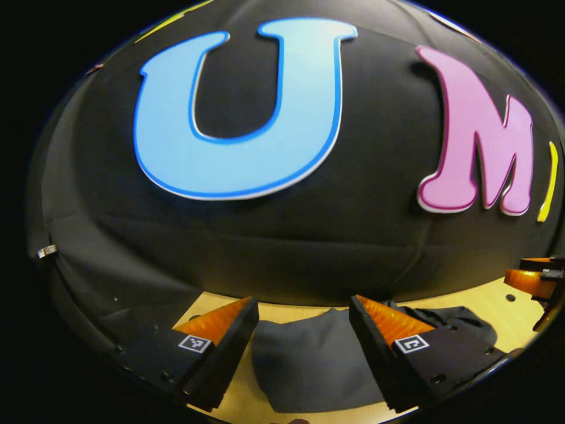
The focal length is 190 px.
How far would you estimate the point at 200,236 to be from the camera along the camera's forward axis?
0.941ft

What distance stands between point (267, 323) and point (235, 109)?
44.5 centimetres

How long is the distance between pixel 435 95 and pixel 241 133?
0.829ft

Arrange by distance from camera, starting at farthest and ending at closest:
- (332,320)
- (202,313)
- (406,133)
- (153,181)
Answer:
(202,313), (332,320), (153,181), (406,133)

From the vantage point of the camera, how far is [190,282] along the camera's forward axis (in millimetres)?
409

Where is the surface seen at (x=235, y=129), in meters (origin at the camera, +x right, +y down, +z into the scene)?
(-0.059, -0.110, 0.199)

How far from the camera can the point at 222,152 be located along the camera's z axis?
0.690 feet

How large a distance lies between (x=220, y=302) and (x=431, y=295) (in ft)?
1.768

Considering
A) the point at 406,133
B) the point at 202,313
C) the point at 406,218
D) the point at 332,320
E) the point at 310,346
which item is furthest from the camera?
the point at 202,313

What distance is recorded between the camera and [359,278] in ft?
0.929

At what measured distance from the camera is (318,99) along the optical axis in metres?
0.170

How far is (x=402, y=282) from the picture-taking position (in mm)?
275

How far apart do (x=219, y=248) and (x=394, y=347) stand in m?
0.286

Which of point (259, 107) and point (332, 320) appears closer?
point (259, 107)

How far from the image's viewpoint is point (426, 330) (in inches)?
2.32

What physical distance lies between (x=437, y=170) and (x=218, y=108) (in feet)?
0.942

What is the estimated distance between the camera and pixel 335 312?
344 millimetres

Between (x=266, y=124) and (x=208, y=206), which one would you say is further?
(x=208, y=206)

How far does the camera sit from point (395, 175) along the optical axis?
0.625 feet

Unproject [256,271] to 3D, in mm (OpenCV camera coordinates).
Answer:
(-47, 119, 314)

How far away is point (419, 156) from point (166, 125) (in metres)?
0.340

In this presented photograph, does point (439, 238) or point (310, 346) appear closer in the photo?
point (439, 238)

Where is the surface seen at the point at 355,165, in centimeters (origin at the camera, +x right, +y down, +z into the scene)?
(8.1, -6.0, 19.6)
